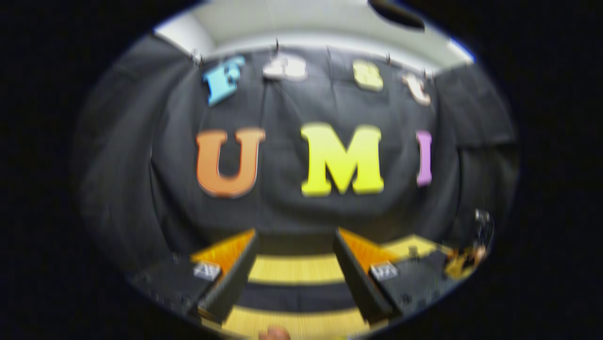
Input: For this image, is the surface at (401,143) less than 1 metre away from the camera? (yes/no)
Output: yes
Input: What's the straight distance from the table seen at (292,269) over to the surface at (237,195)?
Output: 0.443 metres
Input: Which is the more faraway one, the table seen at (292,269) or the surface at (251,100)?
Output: the surface at (251,100)
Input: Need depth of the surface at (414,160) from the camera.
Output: 0.591 metres
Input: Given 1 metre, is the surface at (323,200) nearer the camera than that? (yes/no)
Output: yes
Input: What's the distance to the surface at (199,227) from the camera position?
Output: 0.561 metres
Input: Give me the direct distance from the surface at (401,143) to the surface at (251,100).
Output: 0.787 metres
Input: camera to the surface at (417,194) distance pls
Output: 0.574 metres
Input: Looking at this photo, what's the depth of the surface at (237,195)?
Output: 0.604 metres
